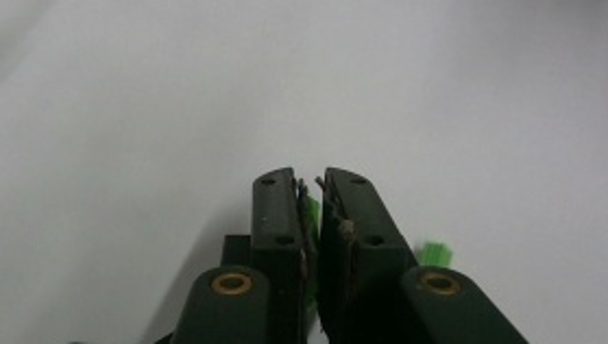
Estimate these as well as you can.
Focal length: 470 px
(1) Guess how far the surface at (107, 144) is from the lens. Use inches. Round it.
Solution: Around 5 in.
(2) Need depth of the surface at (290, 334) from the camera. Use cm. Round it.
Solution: Its depth is about 8 cm.
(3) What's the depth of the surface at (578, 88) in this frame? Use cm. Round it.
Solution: 16 cm or so.
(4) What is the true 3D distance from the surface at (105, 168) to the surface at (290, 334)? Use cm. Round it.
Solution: They're about 7 cm apart.
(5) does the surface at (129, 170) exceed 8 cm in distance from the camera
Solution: yes
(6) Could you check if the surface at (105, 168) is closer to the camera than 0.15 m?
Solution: yes
